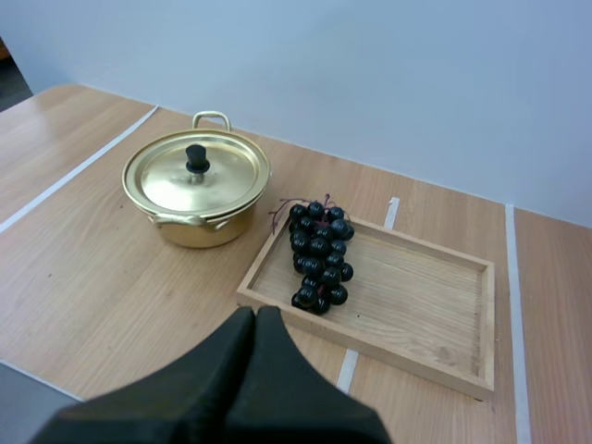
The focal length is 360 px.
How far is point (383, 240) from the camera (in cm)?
45.6
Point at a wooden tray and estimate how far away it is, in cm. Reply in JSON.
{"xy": [418, 312], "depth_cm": 39.1}
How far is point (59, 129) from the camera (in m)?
0.584
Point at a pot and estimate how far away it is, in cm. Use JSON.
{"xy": [198, 180], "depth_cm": 40.9}
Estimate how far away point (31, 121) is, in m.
0.592
